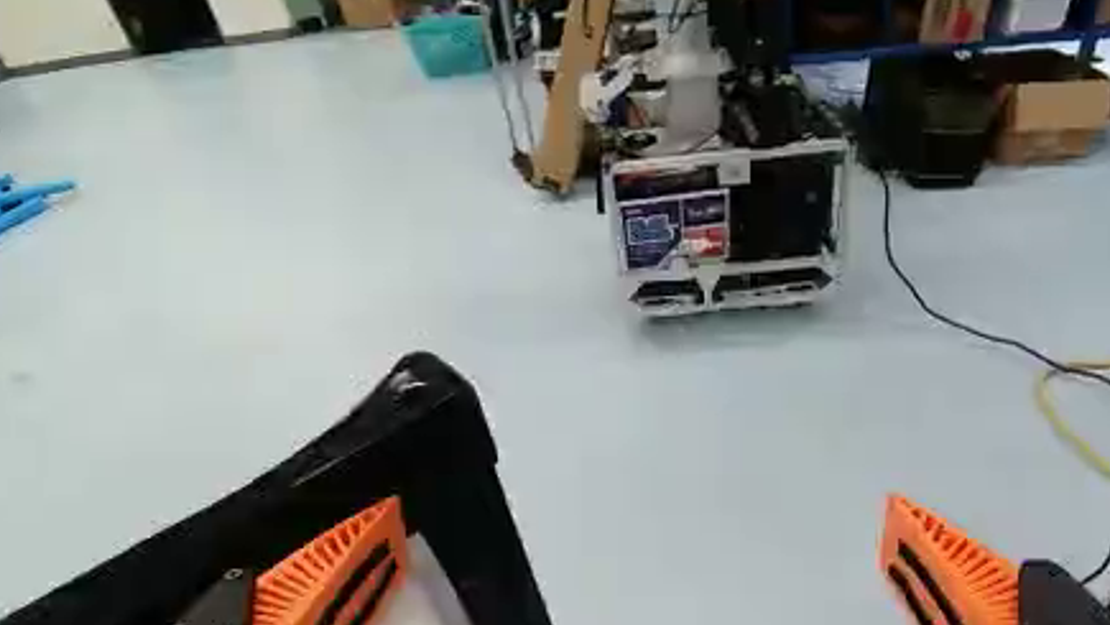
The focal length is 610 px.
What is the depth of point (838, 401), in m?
1.341
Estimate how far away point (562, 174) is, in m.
2.281
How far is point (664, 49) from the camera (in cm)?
137.5
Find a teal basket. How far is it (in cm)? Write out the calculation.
Pixel: (447, 42)
Edges: (411, 50), (482, 40)
Size in the image = √((482 - 411)² + (50 - 40)²) = 72 px
Physical size ≈ 46.3 cm
Depth = focal length · physical size / size in the image = 610 · 46.3 / 72 = 392.3 cm
